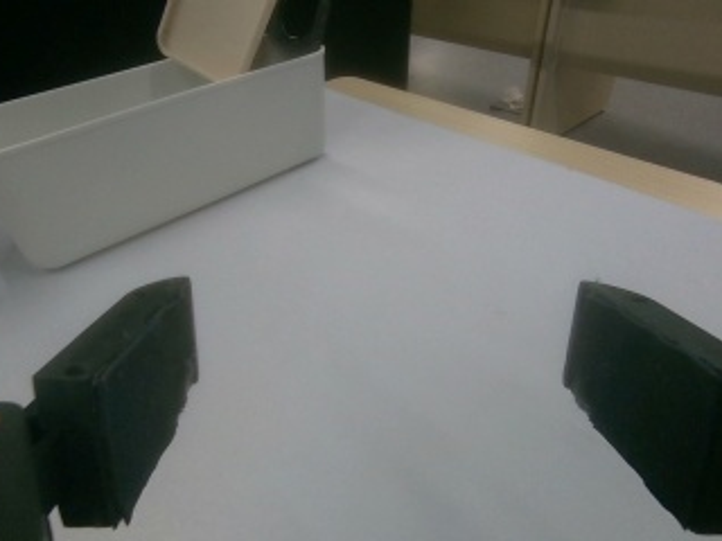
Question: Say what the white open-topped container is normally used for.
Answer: Holding or storing items

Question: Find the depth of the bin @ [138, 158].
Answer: 33.6 cm

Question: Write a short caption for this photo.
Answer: Open gripper over a white tabletop near a bin

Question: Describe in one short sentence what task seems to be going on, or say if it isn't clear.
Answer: The task isn't clear, as the gripper is open and holding nothing.

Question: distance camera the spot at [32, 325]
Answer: 29.7 cm

